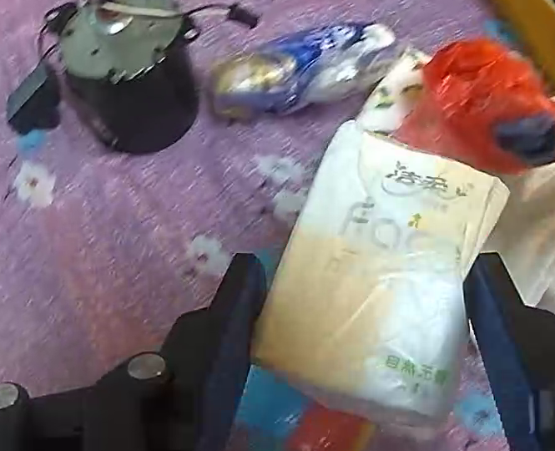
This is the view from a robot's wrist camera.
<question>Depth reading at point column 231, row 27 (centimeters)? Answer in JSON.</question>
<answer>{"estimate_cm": 26.7}</answer>
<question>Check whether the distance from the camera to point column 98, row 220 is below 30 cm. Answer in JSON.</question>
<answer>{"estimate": true}</answer>
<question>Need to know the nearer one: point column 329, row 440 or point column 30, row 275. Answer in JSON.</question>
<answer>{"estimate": "point column 329, row 440"}</answer>
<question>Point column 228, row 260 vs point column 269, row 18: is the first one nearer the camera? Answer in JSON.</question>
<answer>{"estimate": true}</answer>
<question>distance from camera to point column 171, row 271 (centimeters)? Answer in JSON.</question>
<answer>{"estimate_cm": 21.1}</answer>
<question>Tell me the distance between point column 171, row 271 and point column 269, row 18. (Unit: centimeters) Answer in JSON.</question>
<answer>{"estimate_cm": 15.2}</answer>
